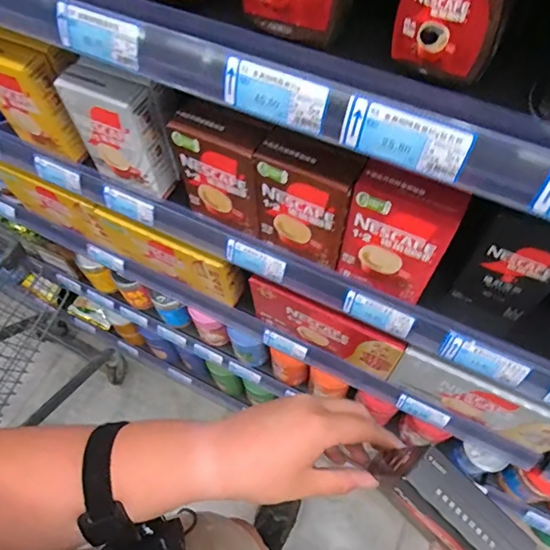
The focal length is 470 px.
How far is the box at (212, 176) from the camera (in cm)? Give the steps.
Endpoints: (190, 100), (257, 236)
Actual span ≈ 16.8 cm
Apparent span = √((257 − 190)² + (236 − 100)²) = 152 px
Distance from the camera = focal length × actual span / apparent span = 470 × 16.8 / 152 = 51.9 cm
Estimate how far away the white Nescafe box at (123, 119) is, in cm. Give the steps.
Endpoints: (87, 60), (159, 198)
Actual span ≈ 18.8 cm
Apparent span = √((159 − 87)² + (198 − 60)²) = 156 px
Distance from the camera = focal length × actual span / apparent span = 470 × 18.8 / 156 = 56.6 cm
